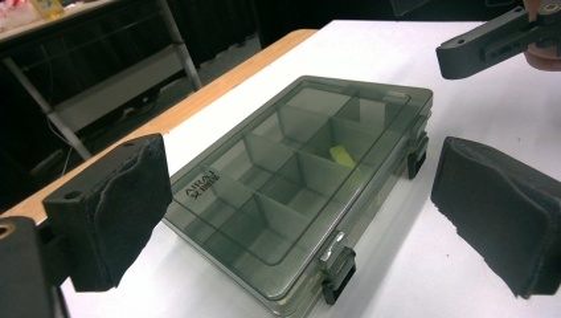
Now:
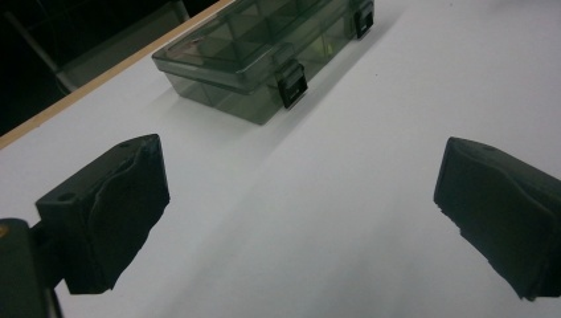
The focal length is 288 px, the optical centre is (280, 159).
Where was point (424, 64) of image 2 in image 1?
hidden
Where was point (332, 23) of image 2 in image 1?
[387, 175]
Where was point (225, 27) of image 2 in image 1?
[241, 146]
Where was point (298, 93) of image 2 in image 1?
[344, 278]
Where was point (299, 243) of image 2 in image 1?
out of view
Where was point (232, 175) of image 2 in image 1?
out of view
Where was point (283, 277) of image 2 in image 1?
out of view
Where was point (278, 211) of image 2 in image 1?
out of view
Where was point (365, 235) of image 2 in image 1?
out of view
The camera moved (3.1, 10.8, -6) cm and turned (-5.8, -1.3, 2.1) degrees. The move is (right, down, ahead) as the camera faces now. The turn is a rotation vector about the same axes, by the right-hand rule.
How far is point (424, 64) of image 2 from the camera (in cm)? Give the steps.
In image 1: hidden, so can't triangulate
Estimated depth ≈ 23.5 cm
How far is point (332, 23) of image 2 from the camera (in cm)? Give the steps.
In image 1: (387, 175)
Lens distortion: small
Without the rotation = (387, 175) rotated by (5.8, 1.3, -2.1) degrees = (395, 142)
Parallax in y = 142 − 23 = 119 px
Pixels from centre = 142 − 159 = -17 px
Depth = (focal length × move down − pixels from centre × move ahead) / parallax = (288 × 10.8 − (-17) × (-6)) / 119 = (3110.4 − 102) / 119 = 3008.4 / 119 = 25.3 cm
